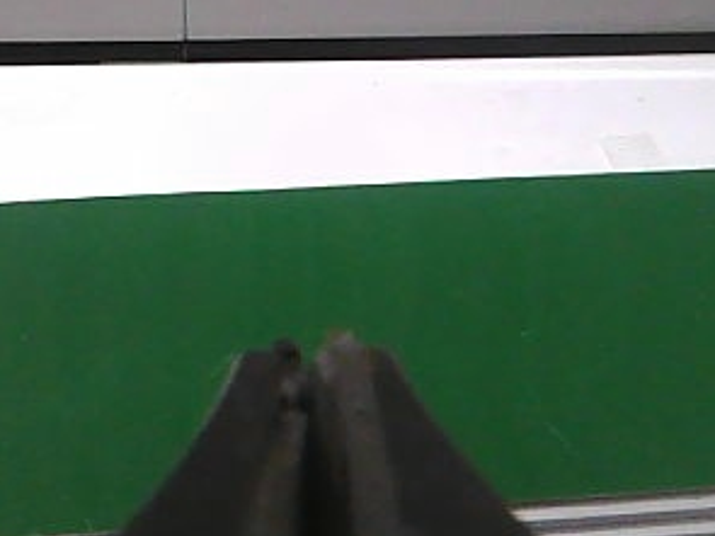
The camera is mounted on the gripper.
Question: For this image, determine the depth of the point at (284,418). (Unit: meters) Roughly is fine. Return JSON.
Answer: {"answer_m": 0.10}

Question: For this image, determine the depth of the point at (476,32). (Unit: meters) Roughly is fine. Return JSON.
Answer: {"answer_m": 0.65}

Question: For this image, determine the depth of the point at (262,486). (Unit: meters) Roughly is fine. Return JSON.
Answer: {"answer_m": 0.09}

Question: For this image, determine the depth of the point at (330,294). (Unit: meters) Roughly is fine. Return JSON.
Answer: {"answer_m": 0.42}

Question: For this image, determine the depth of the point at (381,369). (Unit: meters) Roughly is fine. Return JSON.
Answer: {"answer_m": 0.11}

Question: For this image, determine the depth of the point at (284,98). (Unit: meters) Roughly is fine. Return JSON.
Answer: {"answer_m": 0.61}

